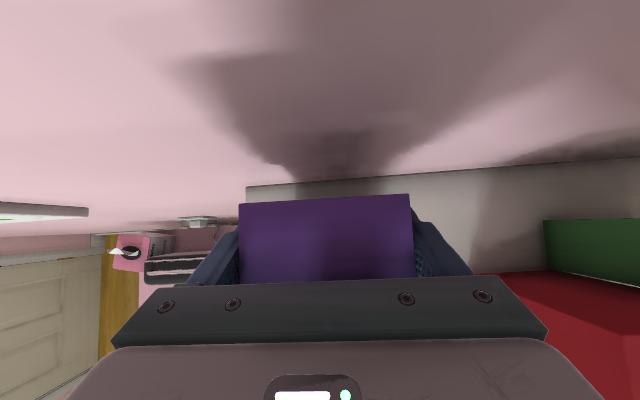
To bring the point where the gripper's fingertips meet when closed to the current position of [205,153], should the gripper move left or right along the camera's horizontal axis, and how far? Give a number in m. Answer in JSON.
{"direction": "left", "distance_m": 0.082}

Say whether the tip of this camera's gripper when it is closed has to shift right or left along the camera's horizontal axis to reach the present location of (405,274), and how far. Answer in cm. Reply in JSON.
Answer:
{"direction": "right", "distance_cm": 3.7}

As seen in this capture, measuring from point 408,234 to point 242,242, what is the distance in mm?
84

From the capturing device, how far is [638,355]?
111mm

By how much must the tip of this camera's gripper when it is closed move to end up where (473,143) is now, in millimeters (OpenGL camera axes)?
(110, 55, -10)

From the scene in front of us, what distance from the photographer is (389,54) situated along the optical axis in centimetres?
7.5

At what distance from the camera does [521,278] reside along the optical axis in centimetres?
22.0

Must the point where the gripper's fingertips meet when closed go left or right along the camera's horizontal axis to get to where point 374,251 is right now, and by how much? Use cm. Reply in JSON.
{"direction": "right", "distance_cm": 2.2}

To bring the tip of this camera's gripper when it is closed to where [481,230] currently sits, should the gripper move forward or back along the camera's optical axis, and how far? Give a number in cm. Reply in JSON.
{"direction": "forward", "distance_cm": 9.1}

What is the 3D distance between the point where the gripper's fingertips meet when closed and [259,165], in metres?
0.08

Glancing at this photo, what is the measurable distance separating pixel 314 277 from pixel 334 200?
0.04 metres

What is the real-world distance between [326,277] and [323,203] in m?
0.04

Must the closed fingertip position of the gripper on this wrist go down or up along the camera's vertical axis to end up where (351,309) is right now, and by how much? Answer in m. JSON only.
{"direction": "down", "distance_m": 0.017}

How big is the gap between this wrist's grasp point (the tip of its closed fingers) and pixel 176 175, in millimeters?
146

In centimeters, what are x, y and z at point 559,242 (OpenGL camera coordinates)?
(23.8, -4.2, -23.1)

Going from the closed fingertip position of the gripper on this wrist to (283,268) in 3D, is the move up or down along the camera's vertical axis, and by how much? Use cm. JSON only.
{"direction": "down", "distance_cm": 2.1}

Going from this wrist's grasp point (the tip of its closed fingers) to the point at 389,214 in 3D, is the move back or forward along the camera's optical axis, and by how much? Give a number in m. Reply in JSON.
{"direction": "back", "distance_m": 0.047}

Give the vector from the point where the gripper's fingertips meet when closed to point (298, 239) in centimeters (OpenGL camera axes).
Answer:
(-1.5, -0.7, 4.5)

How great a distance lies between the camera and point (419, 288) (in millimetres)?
69

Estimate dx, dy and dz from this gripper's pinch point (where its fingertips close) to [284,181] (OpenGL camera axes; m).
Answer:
(-0.045, 0.034, -0.105)
